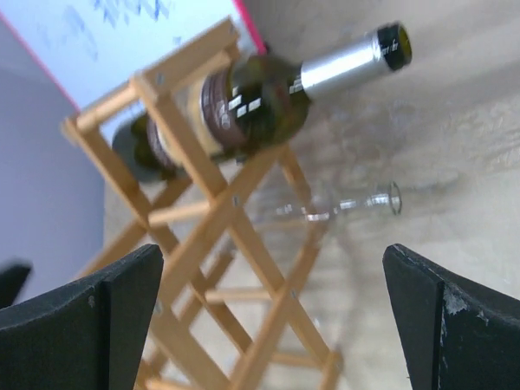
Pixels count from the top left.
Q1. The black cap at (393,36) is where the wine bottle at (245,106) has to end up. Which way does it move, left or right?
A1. Right

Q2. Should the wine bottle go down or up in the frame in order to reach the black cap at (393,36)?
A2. Up

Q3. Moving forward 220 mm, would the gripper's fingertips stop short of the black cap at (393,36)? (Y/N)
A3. N

